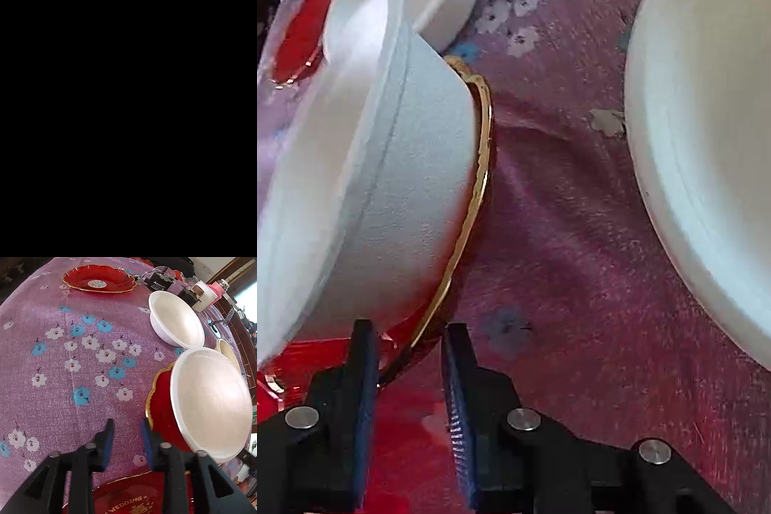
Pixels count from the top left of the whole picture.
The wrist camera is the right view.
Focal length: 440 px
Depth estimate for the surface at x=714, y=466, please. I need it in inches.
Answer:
Somewhere near 4.3 in.
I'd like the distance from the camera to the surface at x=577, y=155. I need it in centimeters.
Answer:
Approximately 16.2 cm.
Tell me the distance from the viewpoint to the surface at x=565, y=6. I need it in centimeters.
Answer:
Somewhere near 18.4 cm.
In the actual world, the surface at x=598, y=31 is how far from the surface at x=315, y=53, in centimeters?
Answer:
Straight line: 31.2 cm.
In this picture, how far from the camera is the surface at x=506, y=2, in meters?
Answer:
Around 0.209 m.
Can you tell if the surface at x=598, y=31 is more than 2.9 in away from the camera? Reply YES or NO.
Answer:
YES
